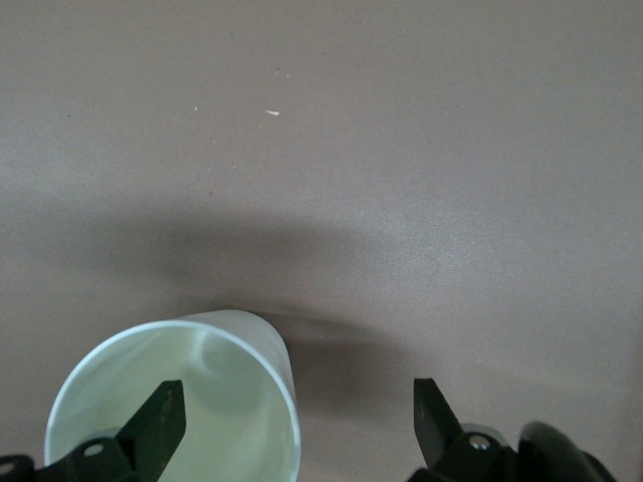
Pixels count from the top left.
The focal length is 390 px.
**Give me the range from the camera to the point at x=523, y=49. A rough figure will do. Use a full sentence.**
From the lens, the point at x=523, y=49 is about 0.19 m away.

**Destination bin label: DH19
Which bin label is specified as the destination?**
The specified destination bin label is DH19.

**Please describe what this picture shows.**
The picture shows an open white cup at the lower left, with one black gripper finger overlapping its opening and another black finger at the lower right.

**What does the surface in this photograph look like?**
The surface is plain, smooth and greyish-brown, with a few tiny specks on it.

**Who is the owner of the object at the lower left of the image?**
The owner of that object cannot be determined from the photograph.

